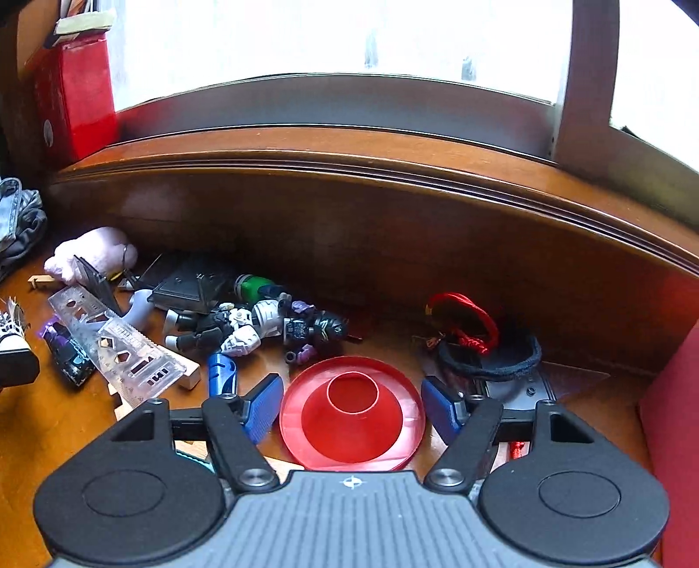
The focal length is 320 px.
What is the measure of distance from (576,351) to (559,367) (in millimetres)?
18

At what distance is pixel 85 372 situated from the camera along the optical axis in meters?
0.157

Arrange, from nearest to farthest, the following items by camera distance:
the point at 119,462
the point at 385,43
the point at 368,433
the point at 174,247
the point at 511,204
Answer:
1. the point at 119,462
2. the point at 368,433
3. the point at 511,204
4. the point at 174,247
5. the point at 385,43

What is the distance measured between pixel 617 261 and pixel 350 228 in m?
0.155

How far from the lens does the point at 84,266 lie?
0.197m

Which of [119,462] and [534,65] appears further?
[534,65]

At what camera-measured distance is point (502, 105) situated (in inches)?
8.73

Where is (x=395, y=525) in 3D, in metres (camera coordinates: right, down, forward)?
(0.007, 0.036, 0.044)

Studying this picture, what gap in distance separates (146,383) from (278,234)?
0.122m

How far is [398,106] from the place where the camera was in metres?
0.256

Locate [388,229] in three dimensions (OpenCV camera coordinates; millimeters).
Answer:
(19, -41, 176)

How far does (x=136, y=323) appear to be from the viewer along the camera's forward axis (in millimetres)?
181

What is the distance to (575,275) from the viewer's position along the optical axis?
15.0cm

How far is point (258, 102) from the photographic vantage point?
29.1 centimetres

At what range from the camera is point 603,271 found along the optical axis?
141 millimetres

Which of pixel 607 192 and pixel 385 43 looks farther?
pixel 385 43

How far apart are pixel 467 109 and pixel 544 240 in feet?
0.537
